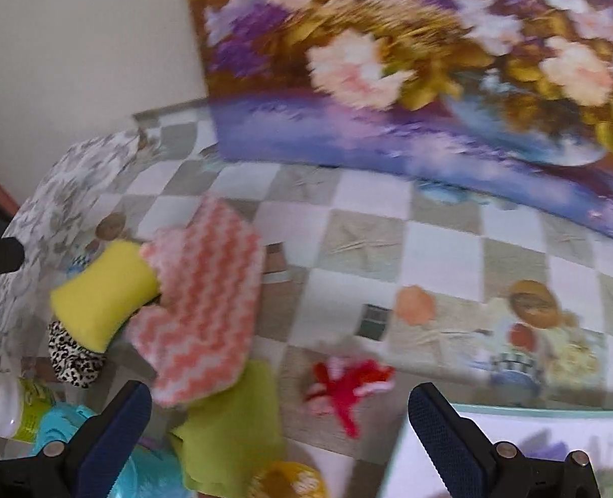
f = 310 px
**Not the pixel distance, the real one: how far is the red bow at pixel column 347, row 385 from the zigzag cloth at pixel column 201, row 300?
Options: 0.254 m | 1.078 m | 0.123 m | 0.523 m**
0.123 m

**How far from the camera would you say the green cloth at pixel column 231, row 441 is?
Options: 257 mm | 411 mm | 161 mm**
161 mm

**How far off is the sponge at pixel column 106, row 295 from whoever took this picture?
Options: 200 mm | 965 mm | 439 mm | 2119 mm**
200 mm

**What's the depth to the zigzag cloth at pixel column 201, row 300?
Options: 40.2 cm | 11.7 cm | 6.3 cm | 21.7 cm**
21.7 cm

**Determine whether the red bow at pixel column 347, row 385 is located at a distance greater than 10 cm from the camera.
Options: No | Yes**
Yes

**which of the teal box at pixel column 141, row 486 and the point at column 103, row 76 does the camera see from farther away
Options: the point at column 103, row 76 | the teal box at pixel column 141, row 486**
the point at column 103, row 76

